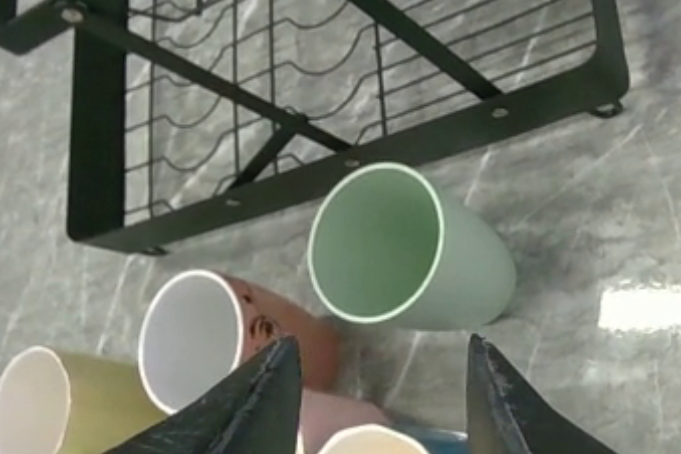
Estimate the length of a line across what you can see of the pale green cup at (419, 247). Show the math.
True size ≈ 10.7 cm
Opposite edges: (311, 235), (510, 258)
Size in pixels = √((510 - 311)² + (258 - 235)²) = 200 px
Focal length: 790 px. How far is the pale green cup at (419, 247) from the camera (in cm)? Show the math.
Depth = focal length · true size / size in pixels = 790 · 10.7 / 200 = 42.3 cm
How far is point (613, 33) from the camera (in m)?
0.391
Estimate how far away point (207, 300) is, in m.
0.465
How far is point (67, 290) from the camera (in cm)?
67.7
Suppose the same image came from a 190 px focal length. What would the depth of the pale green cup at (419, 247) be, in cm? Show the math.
Depth = focal length · true size / size in pixels = 190 · 10.7 / 200 = 10.2 cm
